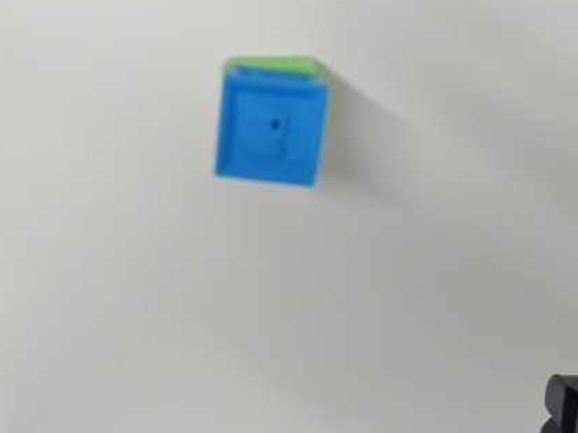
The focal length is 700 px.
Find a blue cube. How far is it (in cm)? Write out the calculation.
Pixel: (271, 107)
Edges: (220, 119), (321, 130)
Apparent size = sqrt((321 - 220)^2 + (130 - 119)^2) = 102 px
True size ≈ 5.3 cm
Distance = focal length * true size / apparent size = 700 * 5.3 / 102 = 36.4 cm
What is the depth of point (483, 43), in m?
0.452
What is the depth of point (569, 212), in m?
0.483
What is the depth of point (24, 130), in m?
0.463
